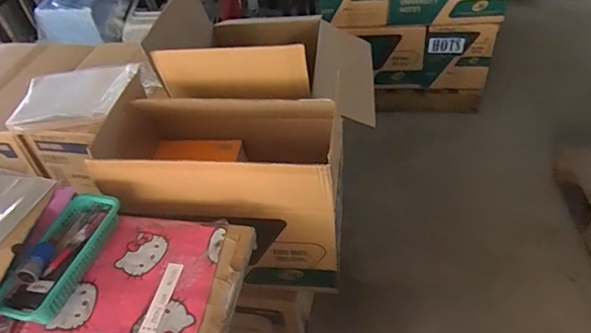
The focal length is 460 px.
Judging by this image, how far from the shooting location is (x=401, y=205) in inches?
64.89

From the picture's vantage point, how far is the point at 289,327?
45.42 inches

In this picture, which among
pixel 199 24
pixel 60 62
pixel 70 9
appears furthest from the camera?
pixel 70 9

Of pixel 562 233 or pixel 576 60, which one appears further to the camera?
pixel 576 60

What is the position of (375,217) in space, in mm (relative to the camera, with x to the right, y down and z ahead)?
(279, 177, 1597)

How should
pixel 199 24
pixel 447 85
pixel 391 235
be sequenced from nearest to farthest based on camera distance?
pixel 199 24
pixel 391 235
pixel 447 85

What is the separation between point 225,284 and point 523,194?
136.8cm

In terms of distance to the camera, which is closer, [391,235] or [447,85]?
[391,235]

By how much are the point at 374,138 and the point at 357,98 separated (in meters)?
0.763

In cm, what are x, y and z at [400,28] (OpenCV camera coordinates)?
(41.2, -54.0, 180.2)

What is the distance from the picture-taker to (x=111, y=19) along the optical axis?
2.122m

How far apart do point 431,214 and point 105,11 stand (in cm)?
167.4

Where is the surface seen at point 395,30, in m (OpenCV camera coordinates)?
(0.395, -0.537, 1.811)

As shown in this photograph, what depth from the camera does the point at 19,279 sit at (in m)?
0.669

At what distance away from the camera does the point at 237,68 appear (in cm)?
100.8

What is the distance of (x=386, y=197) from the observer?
1.661 m

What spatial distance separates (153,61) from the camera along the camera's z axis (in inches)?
39.60

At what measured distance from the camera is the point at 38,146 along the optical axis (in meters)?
1.117

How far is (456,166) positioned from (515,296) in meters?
0.574

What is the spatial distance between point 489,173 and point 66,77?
58.50 inches

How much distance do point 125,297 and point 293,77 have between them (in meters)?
0.562

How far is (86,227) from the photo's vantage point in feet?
2.437

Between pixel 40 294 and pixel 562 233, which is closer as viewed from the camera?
pixel 40 294
